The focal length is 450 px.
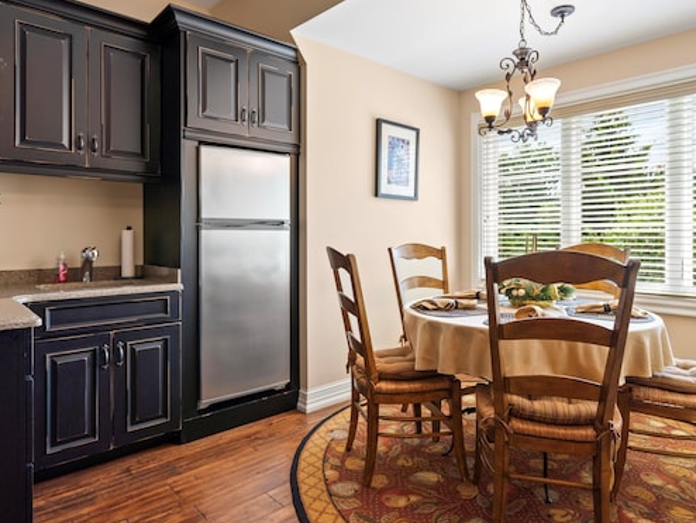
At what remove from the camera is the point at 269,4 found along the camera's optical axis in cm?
315

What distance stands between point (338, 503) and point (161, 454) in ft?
3.81

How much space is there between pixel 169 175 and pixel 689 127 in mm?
3505

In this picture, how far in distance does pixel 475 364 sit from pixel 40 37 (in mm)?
2797

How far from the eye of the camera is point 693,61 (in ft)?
9.40

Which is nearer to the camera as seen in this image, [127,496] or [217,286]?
[127,496]

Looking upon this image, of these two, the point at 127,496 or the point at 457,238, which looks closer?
the point at 127,496

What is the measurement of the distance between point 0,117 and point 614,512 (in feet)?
11.4

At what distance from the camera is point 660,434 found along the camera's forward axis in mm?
2023

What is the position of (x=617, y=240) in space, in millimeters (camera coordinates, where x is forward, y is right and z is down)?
(3324, 2075, -165)

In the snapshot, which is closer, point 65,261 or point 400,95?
point 65,261

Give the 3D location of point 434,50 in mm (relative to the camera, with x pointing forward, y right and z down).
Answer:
(3357, 675, -1642)

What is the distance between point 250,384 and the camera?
3.01 meters

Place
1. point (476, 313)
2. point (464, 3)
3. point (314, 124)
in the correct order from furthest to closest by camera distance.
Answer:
1. point (314, 124)
2. point (464, 3)
3. point (476, 313)

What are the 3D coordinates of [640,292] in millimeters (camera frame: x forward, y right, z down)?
(3235, 2180, 228)

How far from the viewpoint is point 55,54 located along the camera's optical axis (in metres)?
2.49

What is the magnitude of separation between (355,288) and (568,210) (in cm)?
239

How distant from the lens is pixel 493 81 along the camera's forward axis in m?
3.99

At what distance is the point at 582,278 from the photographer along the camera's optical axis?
4.83 ft

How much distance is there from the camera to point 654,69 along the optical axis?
304 centimetres

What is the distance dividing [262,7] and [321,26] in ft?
1.84

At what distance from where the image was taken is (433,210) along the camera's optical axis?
13.6 feet

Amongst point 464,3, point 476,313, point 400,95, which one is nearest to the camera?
point 476,313
